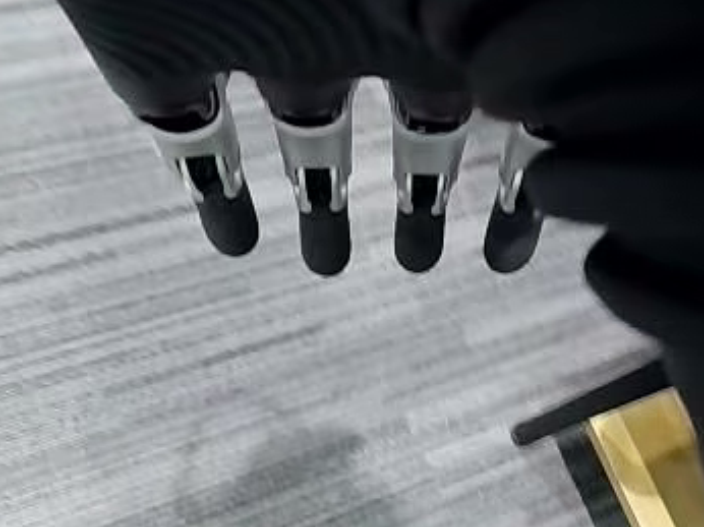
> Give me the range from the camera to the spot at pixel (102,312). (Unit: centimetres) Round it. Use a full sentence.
In camera coordinates, the spot at pixel (102,312) has a depth of 56cm.
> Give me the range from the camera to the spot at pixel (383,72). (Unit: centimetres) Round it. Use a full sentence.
In camera coordinates, the spot at pixel (383,72) has a depth of 10cm.
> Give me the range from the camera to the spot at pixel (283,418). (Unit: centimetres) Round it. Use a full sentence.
In camera coordinates, the spot at pixel (283,418) has a depth of 55cm.
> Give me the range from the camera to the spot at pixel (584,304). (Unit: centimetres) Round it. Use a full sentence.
In camera coordinates, the spot at pixel (584,304) has a depth of 64cm.
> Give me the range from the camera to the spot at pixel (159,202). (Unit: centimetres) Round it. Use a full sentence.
In camera coordinates, the spot at pixel (159,202) has a depth of 61cm.
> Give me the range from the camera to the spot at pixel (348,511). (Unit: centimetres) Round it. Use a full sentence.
In camera coordinates, the spot at pixel (348,511) has a depth of 52cm.
